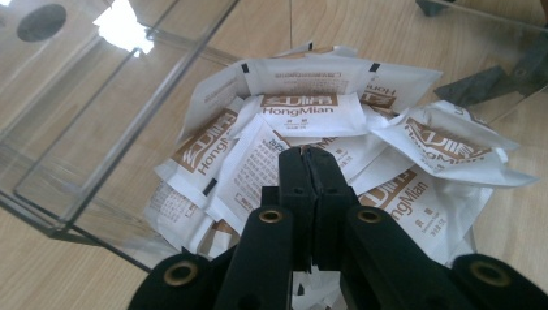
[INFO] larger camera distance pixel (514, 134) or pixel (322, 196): Pixel (514, 134).
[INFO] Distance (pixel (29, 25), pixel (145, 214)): 25 centimetres.
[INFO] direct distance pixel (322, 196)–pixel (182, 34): 23 centimetres.
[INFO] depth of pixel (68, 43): 26 centimetres.
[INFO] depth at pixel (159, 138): 21 centimetres.
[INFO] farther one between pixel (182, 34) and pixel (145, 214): Pixel (182, 34).
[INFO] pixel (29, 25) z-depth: 27 centimetres.
